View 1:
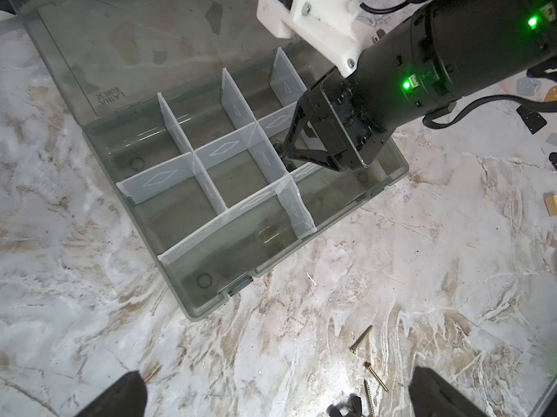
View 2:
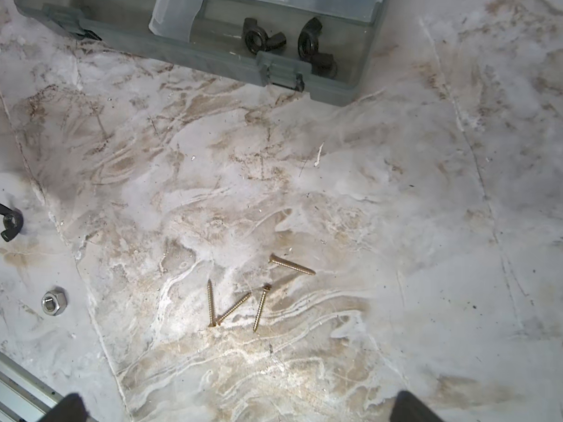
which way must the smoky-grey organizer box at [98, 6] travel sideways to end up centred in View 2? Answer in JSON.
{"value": "right"}

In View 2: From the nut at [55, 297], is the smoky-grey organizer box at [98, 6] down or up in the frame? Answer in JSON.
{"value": "up"}

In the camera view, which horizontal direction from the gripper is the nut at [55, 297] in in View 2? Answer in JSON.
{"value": "left"}

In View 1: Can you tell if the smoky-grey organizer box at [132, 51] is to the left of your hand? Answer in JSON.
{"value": true}

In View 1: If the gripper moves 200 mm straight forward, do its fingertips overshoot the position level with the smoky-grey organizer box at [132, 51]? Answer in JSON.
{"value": false}

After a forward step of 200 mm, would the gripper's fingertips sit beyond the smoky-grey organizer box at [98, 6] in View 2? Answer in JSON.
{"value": false}

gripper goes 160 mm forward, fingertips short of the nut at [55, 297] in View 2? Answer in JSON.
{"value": true}

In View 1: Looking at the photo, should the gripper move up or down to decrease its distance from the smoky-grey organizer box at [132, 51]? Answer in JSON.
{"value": "up"}

